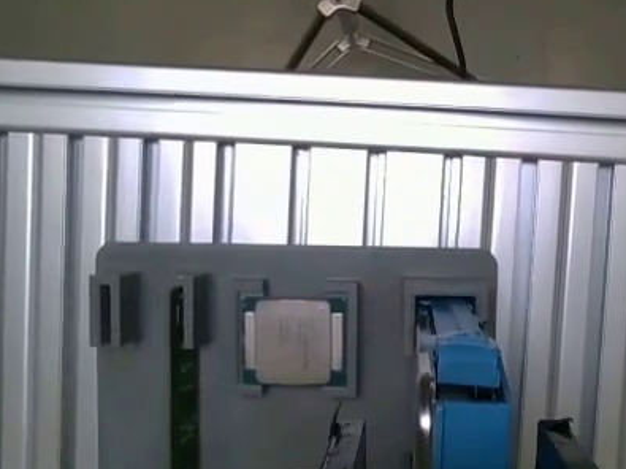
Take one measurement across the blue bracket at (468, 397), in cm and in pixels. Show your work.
True span: about 2.0 cm
Opposite edges: (436, 400), (509, 394)
Span in pixels = sqrt((509 - 436)^2 + (400 - 394)^2) = 73 px
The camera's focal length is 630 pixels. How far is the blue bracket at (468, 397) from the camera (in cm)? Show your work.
Depth = focal length * true span / span in pixels = 630 * 2.0 / 73 = 17.3 cm
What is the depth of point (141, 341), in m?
0.319
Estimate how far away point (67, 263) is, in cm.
32.7
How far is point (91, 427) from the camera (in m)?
0.329
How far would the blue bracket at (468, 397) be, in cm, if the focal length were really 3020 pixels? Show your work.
Depth = focal length * true span / span in pixels = 3020 * 2.0 / 73 = 82.7 cm
